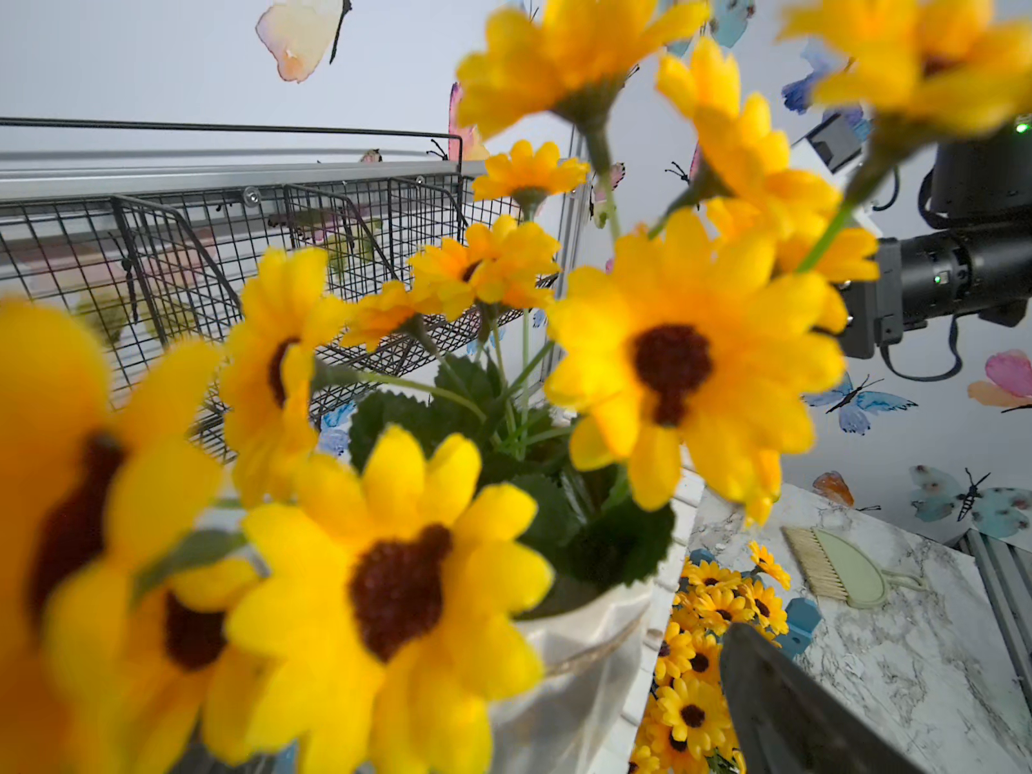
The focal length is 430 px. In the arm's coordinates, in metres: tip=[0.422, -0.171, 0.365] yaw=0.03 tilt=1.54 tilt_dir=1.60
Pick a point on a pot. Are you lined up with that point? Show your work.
Pot: pixel (577, 669)
Going straight down, the gripper lands at: (499, 639)
Gap right in the picture ≈ 0.018 m
Gap up in the picture ≈ -0.001 m
Picture right, in the arm's axes = (cos(yaw), sin(yaw)) = (cos(0.03), sin(0.03)) = (1.000, 0.030)
Picture up, in the arm's axes = (-sin(yaw), cos(yaw)) = (-0.030, 1.000)
Move = gap right * picture right + gap up * picture up = 0.018 * (1.000, 0.030) + (-0.001) * (-0.030, 1.000) = (0.018, 0.000) m
Target = tip + move = (0.422, -0.171) + (0.018, 0.000) = (0.440, -0.171) m
Distance to move = sqrt(0.018^2 + 0.000^2) = 0.018 m
Lined up (within 0.02 m)? 0.018 < 0.02, so yes
